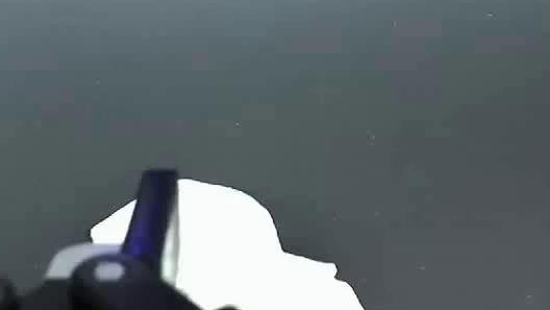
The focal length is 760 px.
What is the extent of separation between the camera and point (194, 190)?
54.8 centimetres

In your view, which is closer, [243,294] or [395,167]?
[243,294]

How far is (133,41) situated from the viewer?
52.1 cm

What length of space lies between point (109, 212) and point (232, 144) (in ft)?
0.33

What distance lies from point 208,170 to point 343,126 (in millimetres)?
108

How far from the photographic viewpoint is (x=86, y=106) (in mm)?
517

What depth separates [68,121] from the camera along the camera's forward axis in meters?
0.52

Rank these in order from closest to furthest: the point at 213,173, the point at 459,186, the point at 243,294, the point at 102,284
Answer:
the point at 102,284 → the point at 243,294 → the point at 213,173 → the point at 459,186

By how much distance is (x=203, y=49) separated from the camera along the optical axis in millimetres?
537

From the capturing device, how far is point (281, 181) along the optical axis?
57.2 centimetres

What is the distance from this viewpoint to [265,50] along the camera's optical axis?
552mm

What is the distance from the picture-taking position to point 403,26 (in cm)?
58.4

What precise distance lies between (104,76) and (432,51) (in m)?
0.25

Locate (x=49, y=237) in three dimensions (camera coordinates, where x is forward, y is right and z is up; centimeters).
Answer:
(52.3, -15.5, -5.6)

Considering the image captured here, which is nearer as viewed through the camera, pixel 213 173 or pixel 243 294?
pixel 243 294

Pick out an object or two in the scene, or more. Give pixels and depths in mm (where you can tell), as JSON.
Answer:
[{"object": "crumpled white fabric cloth", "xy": [252, 273]}, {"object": "flat black bench", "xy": [461, 49], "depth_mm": 604}]

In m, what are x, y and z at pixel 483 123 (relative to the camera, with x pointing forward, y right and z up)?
(0.620, 0.167, 0.026)

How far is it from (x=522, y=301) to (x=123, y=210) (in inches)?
13.67
